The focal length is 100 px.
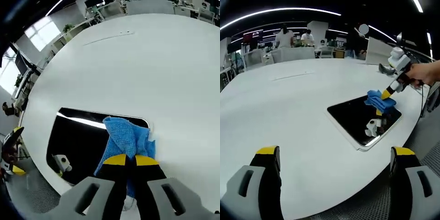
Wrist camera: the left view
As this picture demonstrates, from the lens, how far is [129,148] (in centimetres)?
10.1

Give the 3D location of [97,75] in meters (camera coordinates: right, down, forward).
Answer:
(-0.035, -0.091, 0.241)

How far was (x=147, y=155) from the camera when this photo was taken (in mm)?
101

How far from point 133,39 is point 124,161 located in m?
0.361

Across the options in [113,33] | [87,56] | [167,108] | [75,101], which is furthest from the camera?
[113,33]

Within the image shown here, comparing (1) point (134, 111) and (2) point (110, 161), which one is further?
(1) point (134, 111)

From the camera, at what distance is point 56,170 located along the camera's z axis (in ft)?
0.550

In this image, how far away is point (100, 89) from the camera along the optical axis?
21.1cm

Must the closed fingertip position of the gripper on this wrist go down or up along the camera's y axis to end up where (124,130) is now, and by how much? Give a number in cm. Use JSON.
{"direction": "up", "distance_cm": 3.3}

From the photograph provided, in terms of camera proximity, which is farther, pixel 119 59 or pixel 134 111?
pixel 119 59

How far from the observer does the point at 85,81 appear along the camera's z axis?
0.822ft

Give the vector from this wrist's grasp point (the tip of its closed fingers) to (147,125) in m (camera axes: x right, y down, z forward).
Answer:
(0.022, -0.034, 0.009)

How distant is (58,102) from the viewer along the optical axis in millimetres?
265

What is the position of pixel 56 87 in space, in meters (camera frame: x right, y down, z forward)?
(-0.209, -0.085, 0.321)

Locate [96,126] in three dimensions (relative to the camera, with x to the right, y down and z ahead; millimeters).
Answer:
(-25, 29, 169)

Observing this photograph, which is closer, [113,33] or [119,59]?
[119,59]

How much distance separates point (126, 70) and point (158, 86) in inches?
3.31

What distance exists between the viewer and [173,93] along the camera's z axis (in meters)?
0.141

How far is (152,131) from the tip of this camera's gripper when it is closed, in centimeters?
4.0

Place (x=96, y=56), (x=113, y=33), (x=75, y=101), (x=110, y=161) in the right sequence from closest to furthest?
(x=110, y=161) → (x=75, y=101) → (x=96, y=56) → (x=113, y=33)

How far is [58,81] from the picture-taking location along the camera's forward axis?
0.335 m

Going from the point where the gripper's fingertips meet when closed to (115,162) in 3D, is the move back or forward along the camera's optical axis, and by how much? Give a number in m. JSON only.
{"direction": "back", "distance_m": 0.037}

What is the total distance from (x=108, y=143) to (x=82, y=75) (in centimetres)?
22.7

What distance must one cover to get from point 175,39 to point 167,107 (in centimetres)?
28.0

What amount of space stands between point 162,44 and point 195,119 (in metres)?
0.240

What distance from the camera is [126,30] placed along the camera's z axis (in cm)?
33.7

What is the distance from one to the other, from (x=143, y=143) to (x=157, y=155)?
3.8 centimetres
